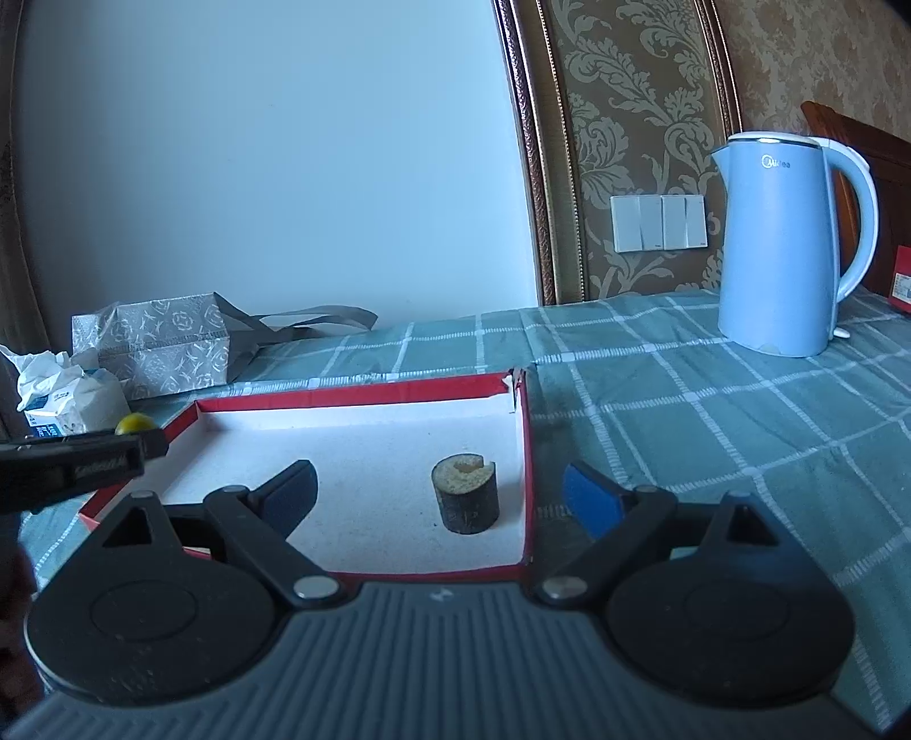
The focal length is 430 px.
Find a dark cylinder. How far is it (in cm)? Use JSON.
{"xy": [466, 493], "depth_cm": 21.0}
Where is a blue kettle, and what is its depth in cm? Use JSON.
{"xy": [789, 245], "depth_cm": 30.3}
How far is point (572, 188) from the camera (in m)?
0.569
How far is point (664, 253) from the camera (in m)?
0.603
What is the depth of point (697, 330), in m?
0.422
